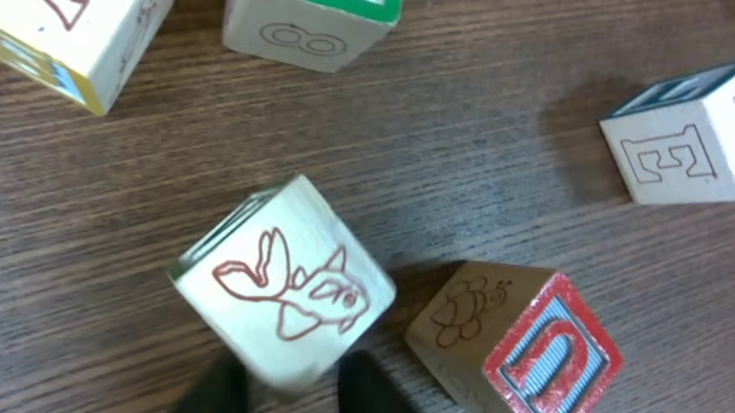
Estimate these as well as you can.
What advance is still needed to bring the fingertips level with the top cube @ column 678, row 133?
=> 5.6 cm.
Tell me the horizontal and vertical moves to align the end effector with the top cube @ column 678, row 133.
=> Right 10.8 cm and up 3.5 cm.
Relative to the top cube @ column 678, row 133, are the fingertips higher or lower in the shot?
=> Lower.
